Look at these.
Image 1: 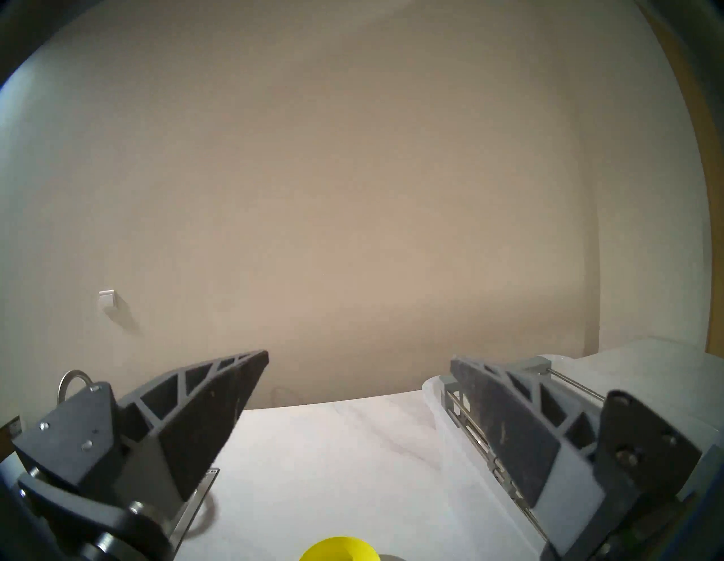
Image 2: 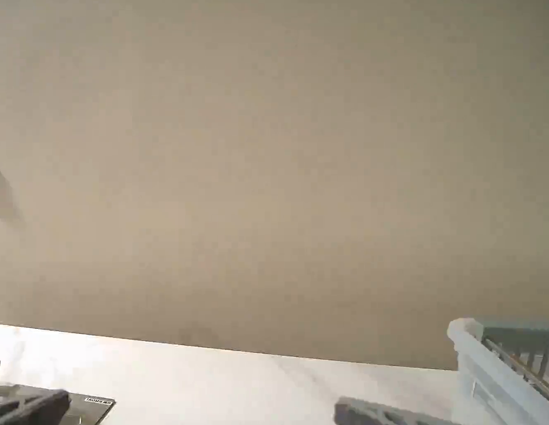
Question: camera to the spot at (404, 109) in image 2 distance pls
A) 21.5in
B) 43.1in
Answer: B

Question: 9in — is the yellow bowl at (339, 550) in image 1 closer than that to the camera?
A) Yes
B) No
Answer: B

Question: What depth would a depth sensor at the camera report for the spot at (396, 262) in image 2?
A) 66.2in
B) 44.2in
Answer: B

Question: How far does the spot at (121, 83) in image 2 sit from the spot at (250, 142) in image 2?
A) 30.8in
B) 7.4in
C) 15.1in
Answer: C

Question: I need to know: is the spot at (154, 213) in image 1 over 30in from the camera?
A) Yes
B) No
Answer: A

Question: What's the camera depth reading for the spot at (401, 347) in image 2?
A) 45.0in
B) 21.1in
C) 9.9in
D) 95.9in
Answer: A

